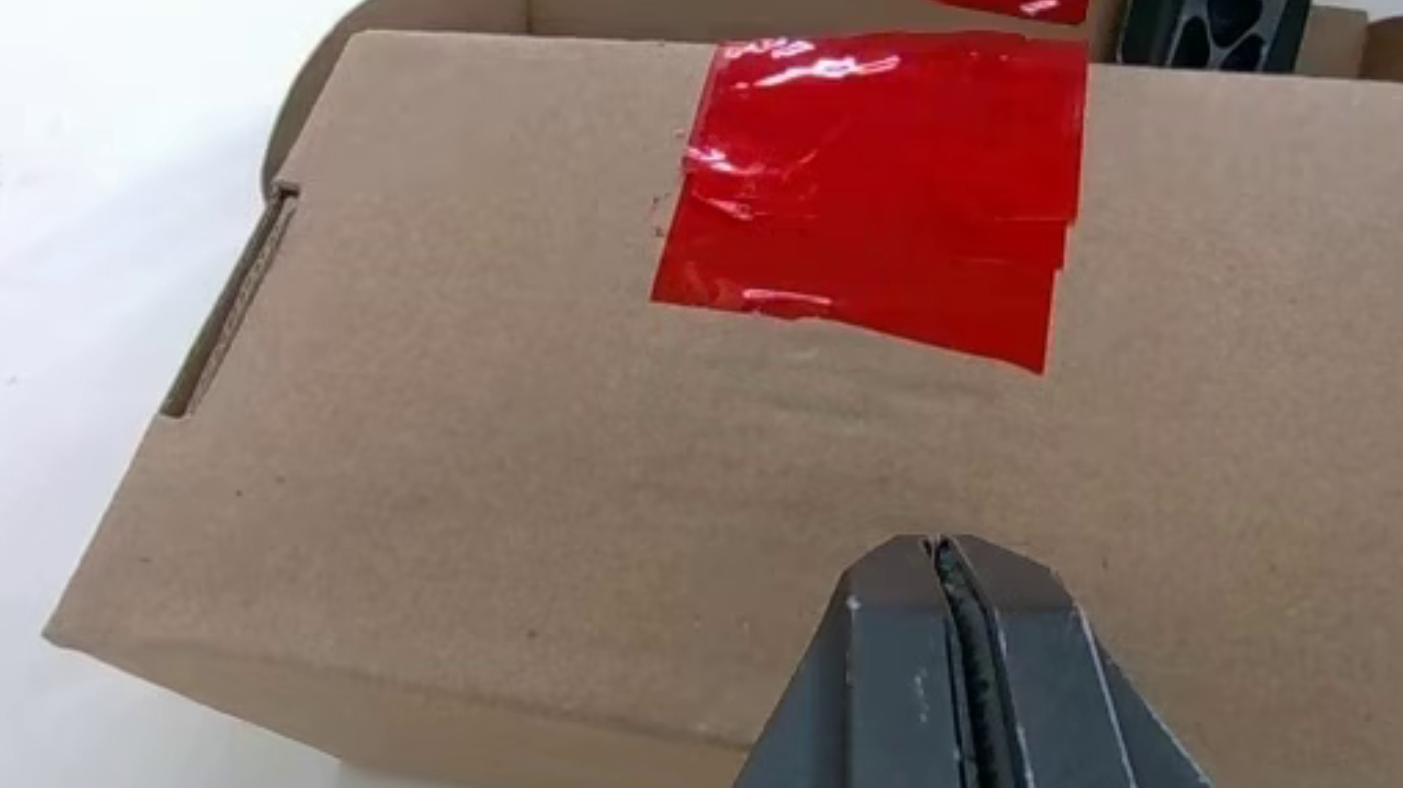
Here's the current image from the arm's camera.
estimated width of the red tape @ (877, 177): 5 centimetres.
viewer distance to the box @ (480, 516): 11 centimetres.
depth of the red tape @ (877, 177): 12 centimetres.
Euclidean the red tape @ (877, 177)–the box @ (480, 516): 6 centimetres.
